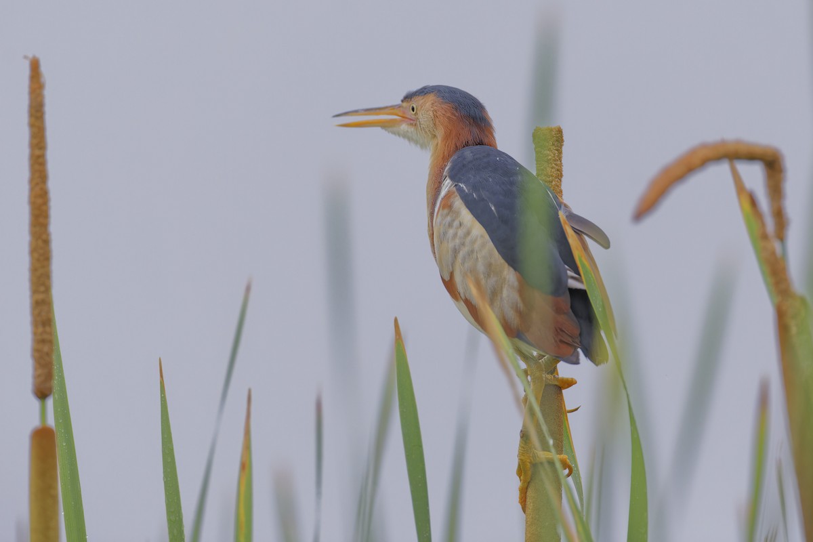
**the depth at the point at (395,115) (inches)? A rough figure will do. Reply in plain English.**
The range from the camera to the point at (395,115) is 46 in.

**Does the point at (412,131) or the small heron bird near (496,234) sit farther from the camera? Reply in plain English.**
Of the point at (412,131) and the small heron bird near (496,234), the one farther from the camera is the point at (412,131).

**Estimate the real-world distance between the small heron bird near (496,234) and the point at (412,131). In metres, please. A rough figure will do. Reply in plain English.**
The straight-line distance between the small heron bird near (496,234) and the point at (412,131) is 0.28 m.

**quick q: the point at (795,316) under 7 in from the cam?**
no

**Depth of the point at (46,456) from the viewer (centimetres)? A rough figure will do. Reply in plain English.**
From the viewpoint of this photo, the point at (46,456) is 47 cm away.

